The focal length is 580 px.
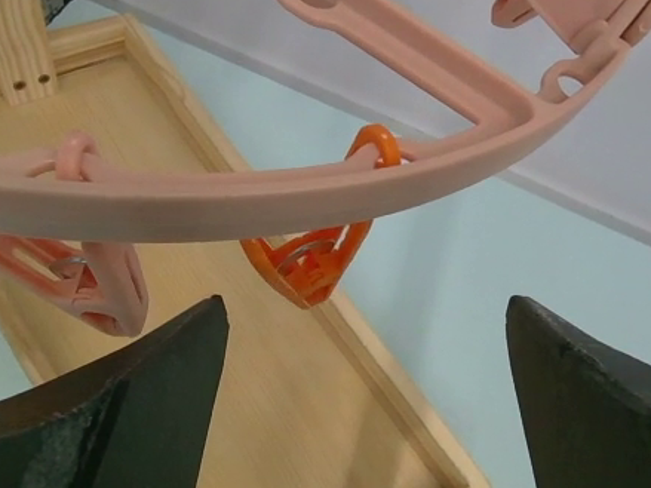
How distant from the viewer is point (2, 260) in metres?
0.129

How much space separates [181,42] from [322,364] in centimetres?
40.7

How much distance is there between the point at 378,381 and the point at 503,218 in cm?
27.5

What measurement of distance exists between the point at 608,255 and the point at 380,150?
2.156ft

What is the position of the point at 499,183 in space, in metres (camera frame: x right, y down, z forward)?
(0.213, -0.075, 0.696)

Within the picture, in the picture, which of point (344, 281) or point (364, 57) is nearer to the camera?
point (344, 281)

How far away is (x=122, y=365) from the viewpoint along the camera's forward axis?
10.2 centimetres

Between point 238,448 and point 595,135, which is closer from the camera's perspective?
point 238,448

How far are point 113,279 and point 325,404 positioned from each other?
1.325 ft

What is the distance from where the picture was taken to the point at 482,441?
0.528 m

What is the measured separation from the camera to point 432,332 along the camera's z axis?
1.878 ft

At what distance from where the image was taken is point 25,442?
0.069m

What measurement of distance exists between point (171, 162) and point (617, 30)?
1.612 ft

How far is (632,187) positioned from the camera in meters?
0.676

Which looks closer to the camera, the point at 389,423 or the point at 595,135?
the point at 389,423

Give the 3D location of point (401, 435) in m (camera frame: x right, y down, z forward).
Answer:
(0.067, 0.169, 0.509)

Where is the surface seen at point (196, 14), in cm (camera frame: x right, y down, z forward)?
(-14.7, -26.4, 67.7)

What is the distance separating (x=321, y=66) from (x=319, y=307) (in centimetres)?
30.5

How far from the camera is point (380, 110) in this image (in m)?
0.704

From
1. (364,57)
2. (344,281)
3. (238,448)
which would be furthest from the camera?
(364,57)

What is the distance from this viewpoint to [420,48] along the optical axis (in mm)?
142

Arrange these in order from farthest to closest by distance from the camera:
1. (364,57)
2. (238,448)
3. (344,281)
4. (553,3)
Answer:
1. (364,57)
2. (344,281)
3. (238,448)
4. (553,3)

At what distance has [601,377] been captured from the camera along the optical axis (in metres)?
0.090
